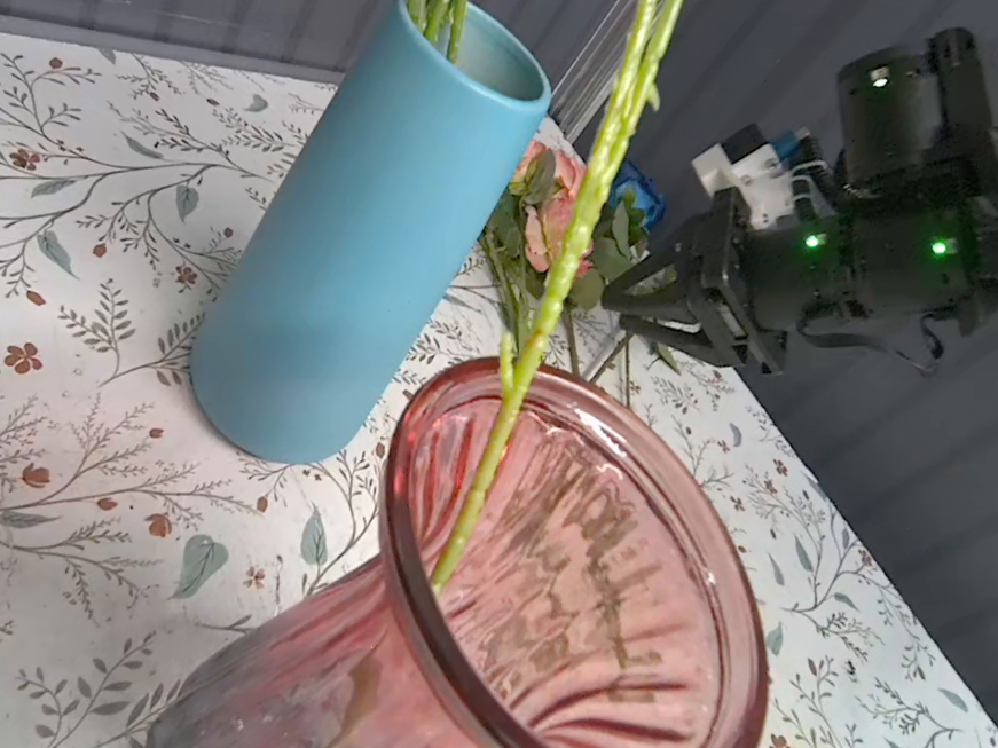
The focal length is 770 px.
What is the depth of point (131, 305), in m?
0.42
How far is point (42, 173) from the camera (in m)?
0.44
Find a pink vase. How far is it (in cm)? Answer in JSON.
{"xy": [575, 672], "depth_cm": 19.7}
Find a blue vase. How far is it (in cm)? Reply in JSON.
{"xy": [353, 258], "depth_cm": 31.8}
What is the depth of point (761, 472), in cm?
65.1
